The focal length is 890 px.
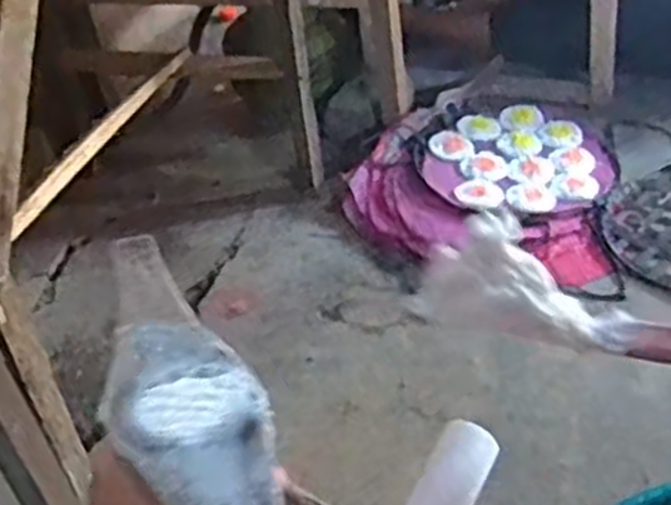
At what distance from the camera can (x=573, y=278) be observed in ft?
4.619

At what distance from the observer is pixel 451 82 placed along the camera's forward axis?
1.929 meters

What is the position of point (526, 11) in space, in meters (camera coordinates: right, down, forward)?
(0.370, -0.464, 1.743)

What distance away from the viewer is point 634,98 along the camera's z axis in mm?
1733

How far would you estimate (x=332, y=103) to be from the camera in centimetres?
181.7

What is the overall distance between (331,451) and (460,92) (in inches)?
35.83

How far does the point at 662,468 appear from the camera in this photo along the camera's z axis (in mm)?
1098

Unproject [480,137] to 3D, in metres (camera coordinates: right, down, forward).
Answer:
(0.271, -0.215, 1.676)

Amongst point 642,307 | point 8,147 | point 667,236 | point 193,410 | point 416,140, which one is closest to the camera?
point 193,410

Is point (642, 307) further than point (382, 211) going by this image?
No

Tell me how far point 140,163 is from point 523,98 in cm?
86.3

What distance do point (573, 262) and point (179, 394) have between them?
44.96 inches

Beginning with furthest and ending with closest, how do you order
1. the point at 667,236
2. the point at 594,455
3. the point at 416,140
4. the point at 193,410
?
the point at 416,140
the point at 667,236
the point at 594,455
the point at 193,410

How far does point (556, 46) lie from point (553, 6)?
0.252 feet

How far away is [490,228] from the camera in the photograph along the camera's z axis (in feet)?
1.433

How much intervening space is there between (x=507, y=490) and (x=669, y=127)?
3.161 feet

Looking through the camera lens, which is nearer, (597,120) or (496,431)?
(496,431)

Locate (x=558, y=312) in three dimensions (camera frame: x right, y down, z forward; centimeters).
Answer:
(10.9, 2.9, 43.0)

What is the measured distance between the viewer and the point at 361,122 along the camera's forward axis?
70.25 inches

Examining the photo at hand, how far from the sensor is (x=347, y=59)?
1.962 m

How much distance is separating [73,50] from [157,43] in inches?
13.52

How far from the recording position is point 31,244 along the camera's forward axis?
1.630 m

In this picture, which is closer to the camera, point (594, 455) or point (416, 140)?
point (594, 455)
